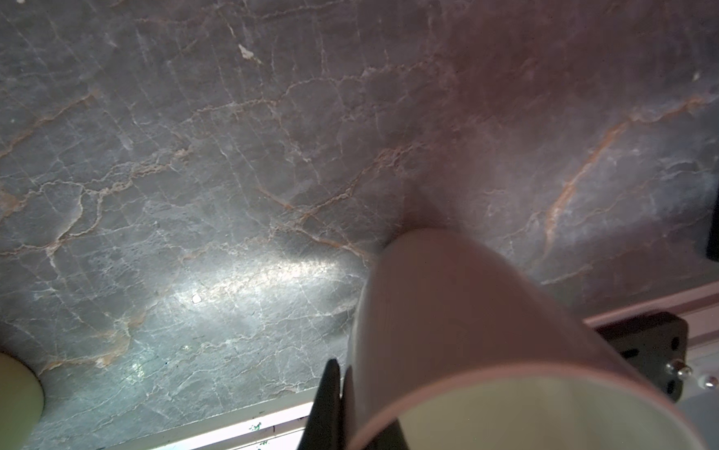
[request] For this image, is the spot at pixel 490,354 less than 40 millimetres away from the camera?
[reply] no
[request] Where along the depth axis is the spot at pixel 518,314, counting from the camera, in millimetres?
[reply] 71
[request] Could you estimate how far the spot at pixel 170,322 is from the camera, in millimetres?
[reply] 156
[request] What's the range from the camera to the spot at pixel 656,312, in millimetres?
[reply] 203
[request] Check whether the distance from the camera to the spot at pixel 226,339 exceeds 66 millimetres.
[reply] yes
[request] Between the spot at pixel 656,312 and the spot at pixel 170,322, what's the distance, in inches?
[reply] 12.6
